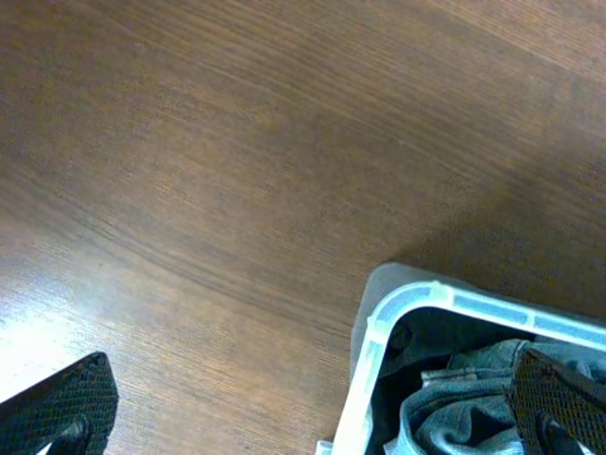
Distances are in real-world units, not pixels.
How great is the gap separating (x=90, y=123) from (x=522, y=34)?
339 mm

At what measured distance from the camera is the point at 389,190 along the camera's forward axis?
1.063 ft

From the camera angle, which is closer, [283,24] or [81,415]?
[81,415]

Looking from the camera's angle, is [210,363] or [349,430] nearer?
[349,430]

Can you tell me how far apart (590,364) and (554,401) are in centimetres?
17.3

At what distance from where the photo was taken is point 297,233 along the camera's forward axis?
33.2cm

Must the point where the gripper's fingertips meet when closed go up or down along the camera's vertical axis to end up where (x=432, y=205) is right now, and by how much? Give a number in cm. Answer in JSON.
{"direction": "up", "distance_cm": 5.2}

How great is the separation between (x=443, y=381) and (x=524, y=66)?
0.243 m

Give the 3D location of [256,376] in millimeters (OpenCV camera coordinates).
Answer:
(-39, 127, 352)

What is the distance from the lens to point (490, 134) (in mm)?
314

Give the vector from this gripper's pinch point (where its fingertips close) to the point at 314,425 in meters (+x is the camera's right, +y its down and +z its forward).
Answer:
(0.008, 0.139, 0.261)

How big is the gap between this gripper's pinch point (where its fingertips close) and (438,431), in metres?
0.132

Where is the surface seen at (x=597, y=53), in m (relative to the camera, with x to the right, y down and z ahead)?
(0.225, -0.133, 0.302)

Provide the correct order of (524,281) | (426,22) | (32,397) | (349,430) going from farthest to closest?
(524,281) → (426,22) → (349,430) → (32,397)

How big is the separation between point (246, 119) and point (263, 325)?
168mm

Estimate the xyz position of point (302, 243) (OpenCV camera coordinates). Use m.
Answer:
(0.000, 0.013, 0.333)

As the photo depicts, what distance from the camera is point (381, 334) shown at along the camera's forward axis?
201 mm

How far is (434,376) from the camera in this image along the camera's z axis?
0.715ft

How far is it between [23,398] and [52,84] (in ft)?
1.056

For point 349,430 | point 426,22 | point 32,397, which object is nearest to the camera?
point 32,397

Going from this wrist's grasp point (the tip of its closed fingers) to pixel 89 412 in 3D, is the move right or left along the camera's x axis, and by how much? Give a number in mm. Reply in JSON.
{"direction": "left", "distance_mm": 47}

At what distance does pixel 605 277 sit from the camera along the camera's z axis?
327 mm

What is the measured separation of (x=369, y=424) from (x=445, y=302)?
75 millimetres

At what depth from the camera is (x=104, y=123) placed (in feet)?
1.066

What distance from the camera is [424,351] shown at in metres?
0.227

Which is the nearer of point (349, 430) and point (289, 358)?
point (349, 430)

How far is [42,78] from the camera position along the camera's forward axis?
322mm
